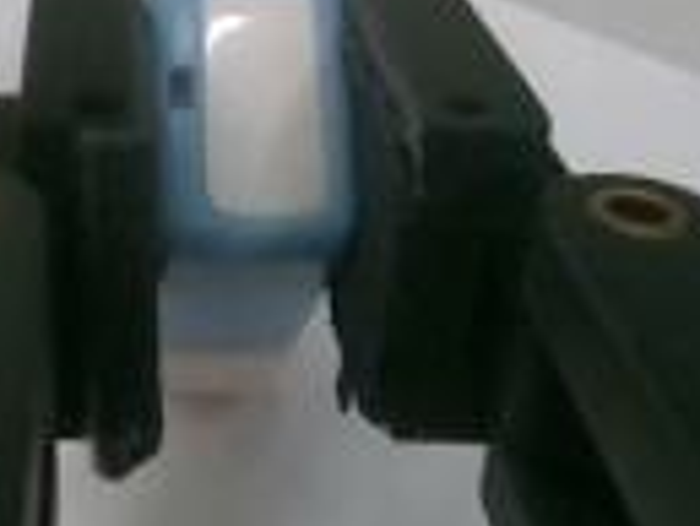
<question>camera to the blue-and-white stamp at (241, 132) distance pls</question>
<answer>9.5 cm</answer>
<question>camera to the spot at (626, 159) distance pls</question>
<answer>14.7 cm</answer>
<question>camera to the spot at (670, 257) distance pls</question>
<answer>7.8 cm</answer>
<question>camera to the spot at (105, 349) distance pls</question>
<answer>8.7 cm</answer>
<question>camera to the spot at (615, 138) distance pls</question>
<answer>14.8 cm</answer>
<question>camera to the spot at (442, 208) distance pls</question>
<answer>8.4 cm</answer>
